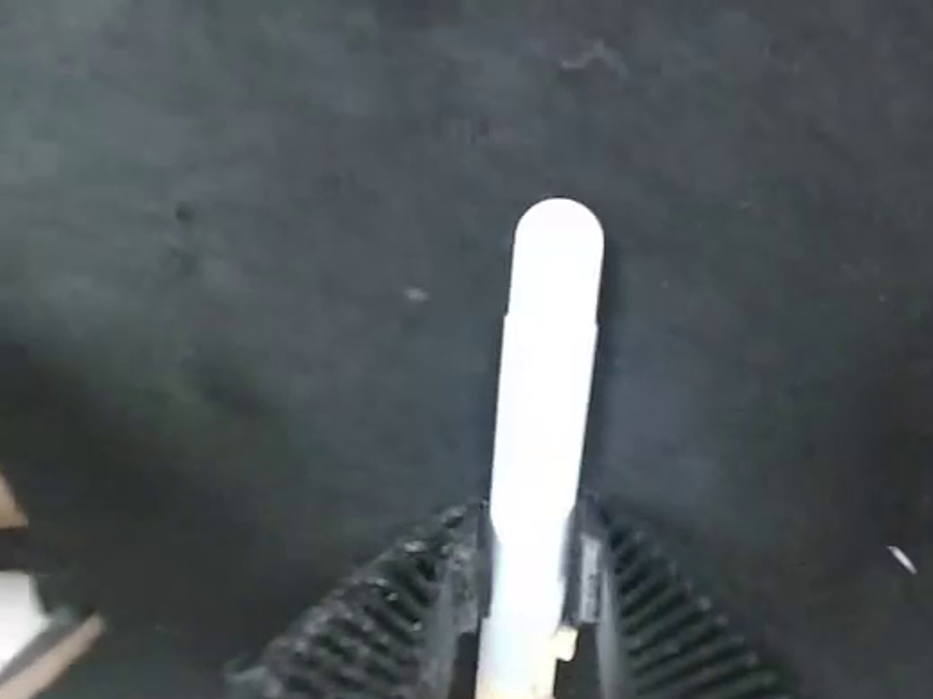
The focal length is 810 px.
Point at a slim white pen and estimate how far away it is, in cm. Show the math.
Location: (543, 398)
Edge pixels: (490, 528), (570, 534)
Apparent size = √((570 − 490)² + (534 − 528)²) = 80 px
Real size ≈ 1.3 cm
Distance = focal length × real size / apparent size = 810 × 1.3 / 80 = 13.2 cm
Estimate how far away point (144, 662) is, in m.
0.142
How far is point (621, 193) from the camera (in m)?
0.113
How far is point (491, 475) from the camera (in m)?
0.129
